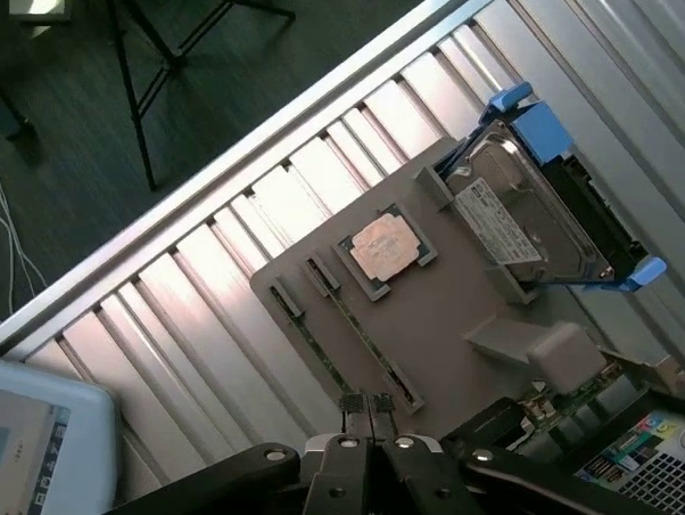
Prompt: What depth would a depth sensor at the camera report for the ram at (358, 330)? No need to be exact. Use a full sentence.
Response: The estimated depth of the ram at (358, 330) from the camera is 352 mm.

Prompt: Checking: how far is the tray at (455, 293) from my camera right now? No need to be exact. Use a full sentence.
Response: The camera sees the tray at (455, 293) at a depth of 361 mm.

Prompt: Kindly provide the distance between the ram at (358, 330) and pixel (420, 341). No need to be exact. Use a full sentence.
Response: As the crow flies, the ram at (358, 330) to pixel (420, 341) is 51 mm.

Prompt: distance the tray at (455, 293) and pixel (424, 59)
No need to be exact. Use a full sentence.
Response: The 3D distance between the tray at (455, 293) and pixel (424, 59) comes to 200 mm.

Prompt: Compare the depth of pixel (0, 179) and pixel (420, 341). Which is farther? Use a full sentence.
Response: Ranking pixel (0, 179) and pixel (420, 341) by depth, the farther comes out as pixel (0, 179).

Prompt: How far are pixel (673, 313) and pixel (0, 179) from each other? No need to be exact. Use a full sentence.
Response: A string stretched from pixel (673, 313) to pixel (0, 179) would measure 1551 mm.

